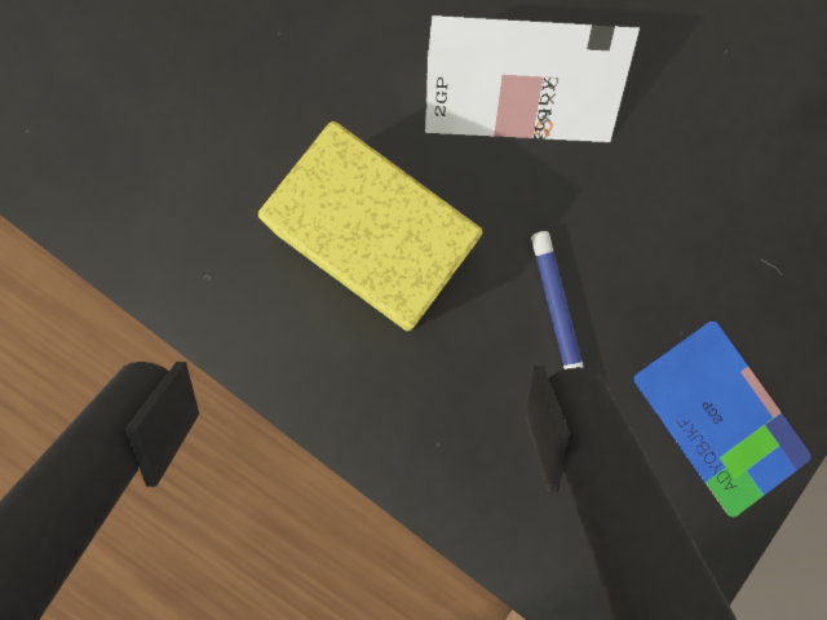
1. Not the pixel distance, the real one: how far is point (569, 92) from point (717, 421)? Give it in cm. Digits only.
18.5
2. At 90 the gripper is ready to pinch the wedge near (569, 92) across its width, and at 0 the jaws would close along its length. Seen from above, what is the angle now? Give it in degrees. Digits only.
1
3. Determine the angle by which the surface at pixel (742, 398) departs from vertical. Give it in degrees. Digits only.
90
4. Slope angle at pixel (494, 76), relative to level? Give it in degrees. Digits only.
37
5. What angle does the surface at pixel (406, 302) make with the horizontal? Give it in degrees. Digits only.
0
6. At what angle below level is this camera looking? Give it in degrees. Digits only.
85
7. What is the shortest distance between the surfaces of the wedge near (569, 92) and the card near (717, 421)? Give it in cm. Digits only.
10.8
